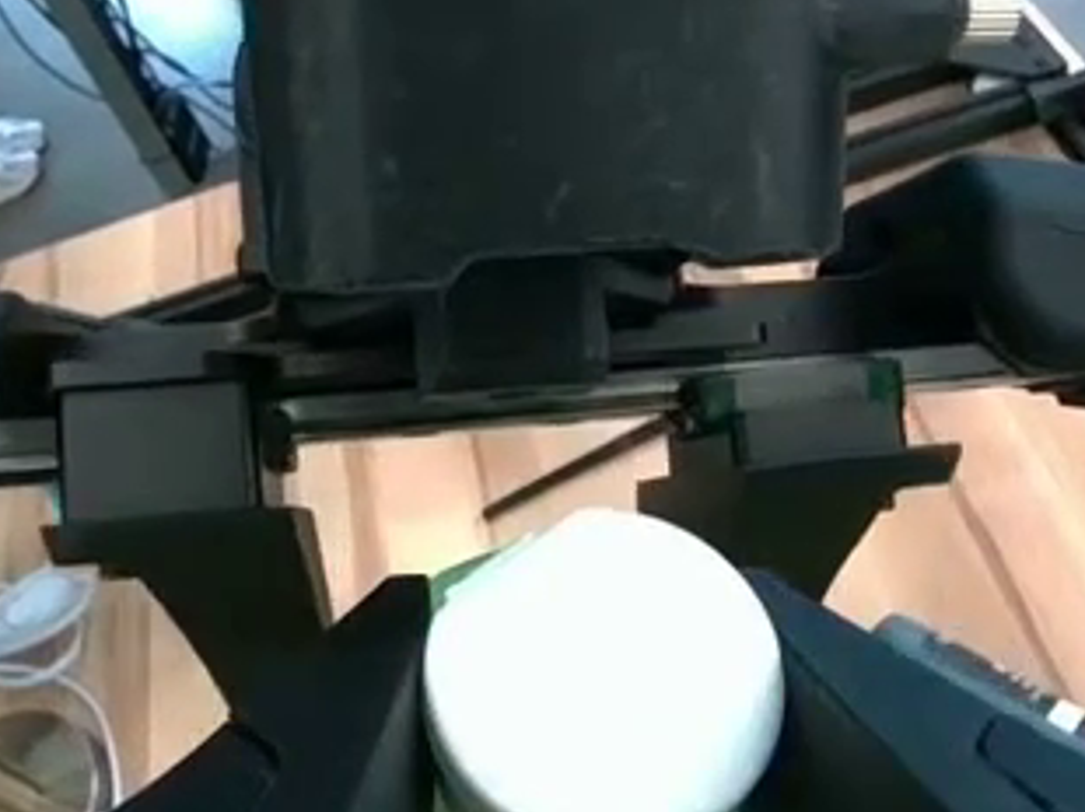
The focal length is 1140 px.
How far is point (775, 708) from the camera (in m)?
0.087
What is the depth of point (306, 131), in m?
0.086
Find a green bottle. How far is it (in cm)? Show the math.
Location: (607, 652)
Opposite edges: (442, 792), (743, 797)
Size in pixels = √((743 − 442)² + (797 − 792)²) = 301 px
Actual size ≈ 2.2 cm
Depth = focal length × actual size ÷ size in pixels = 1140 × 2.2 ÷ 301 = 8.3 cm
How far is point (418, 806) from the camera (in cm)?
8.8
